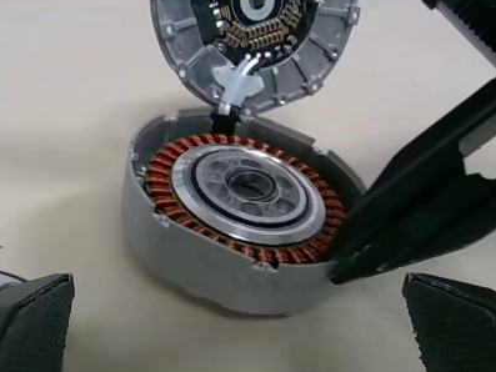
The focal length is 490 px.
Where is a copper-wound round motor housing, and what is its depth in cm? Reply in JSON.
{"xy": [269, 277], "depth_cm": 16.1}
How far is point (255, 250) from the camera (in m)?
0.17
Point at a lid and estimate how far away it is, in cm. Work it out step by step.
Position in the image: (252, 23)
Edges: (155, 31), (350, 31)
Size in the image = 350 - 155 = 195 px
Real size ≈ 8.4 cm
Depth = focal length · real size / size in the image = 490 · 8.4 / 195 = 21.1 cm
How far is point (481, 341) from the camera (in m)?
0.08
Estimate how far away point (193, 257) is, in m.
0.16
